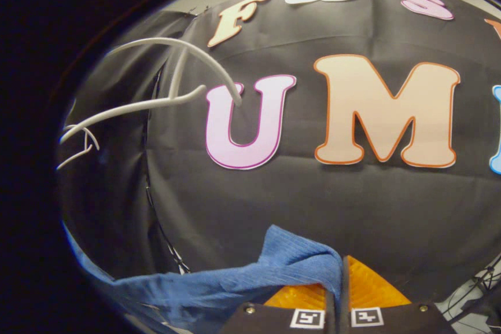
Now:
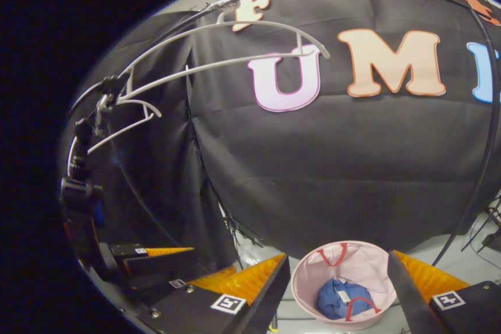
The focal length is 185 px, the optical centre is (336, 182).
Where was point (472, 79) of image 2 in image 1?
[492, 142]
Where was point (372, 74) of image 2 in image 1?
[354, 130]
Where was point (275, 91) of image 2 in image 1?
[227, 139]
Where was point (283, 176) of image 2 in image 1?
[228, 246]
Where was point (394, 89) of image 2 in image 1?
[383, 156]
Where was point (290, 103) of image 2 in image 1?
[241, 160]
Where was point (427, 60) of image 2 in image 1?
[438, 111]
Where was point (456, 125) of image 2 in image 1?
[460, 208]
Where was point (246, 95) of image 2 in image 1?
[198, 135]
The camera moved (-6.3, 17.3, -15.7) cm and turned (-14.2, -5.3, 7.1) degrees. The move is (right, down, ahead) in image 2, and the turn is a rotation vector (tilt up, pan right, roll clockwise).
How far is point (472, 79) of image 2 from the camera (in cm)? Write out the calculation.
Same point in image 1: (492, 142)
Lens distortion: too large to triangulate
Depth by eye ≈ 42.6 cm
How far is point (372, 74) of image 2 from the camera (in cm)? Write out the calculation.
Same point in image 1: (354, 130)
Lens distortion: too large to triangulate
Depth by eye ≈ 51.1 cm
